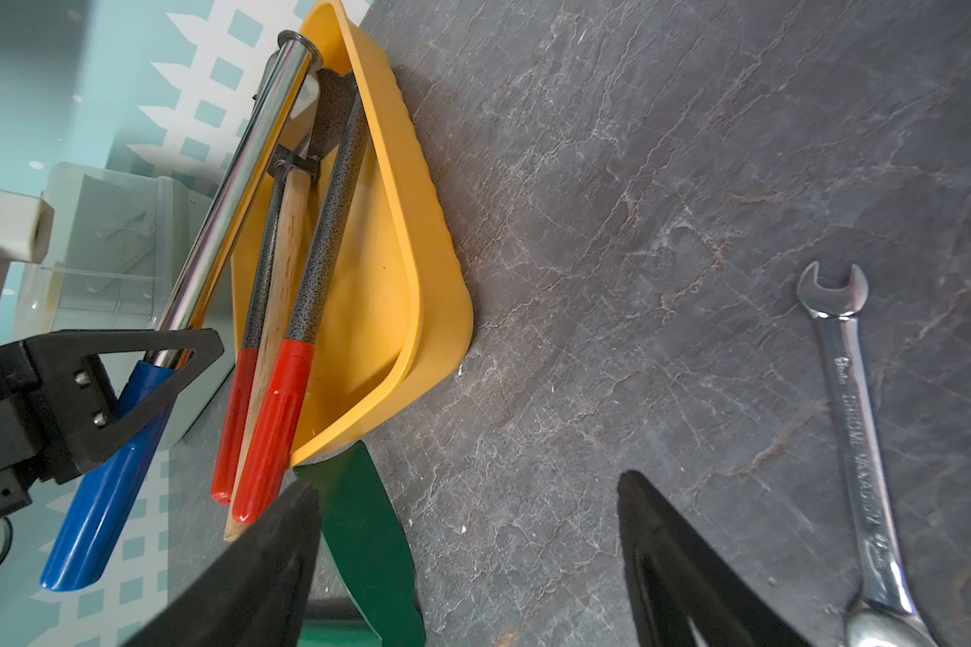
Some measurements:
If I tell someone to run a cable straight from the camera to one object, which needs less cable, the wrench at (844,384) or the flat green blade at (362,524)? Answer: the wrench
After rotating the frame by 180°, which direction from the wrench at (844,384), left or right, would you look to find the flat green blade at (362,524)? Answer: right
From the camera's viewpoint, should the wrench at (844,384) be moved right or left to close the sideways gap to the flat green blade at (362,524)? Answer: left
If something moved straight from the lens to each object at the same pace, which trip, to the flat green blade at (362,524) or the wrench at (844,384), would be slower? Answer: the flat green blade
